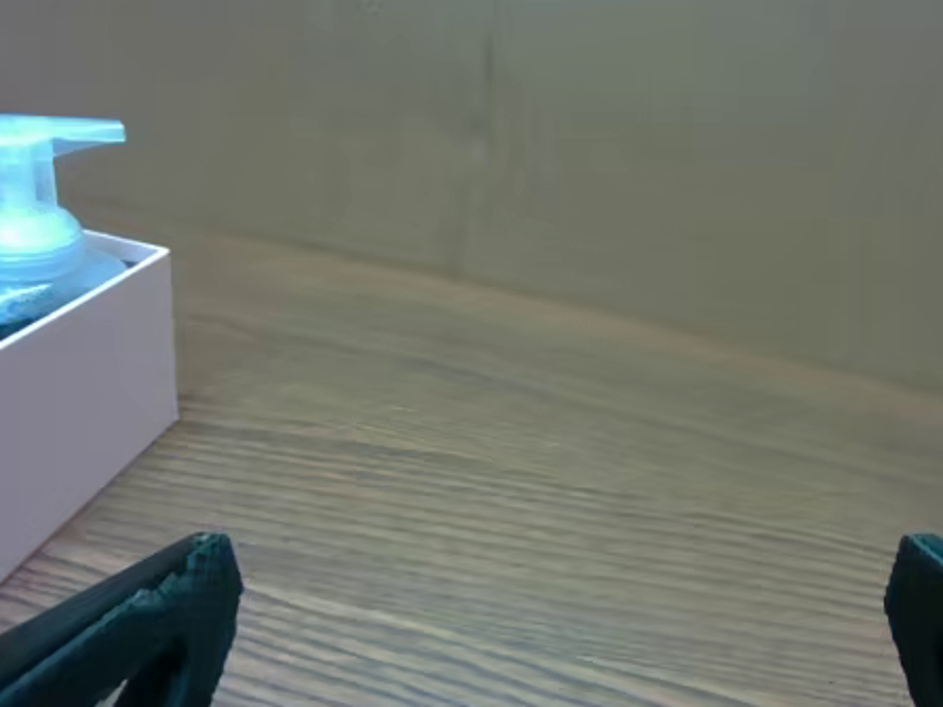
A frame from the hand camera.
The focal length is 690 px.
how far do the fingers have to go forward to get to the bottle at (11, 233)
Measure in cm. 19.0cm
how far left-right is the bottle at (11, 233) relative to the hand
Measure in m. 0.219m left
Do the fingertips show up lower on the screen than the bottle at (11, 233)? yes
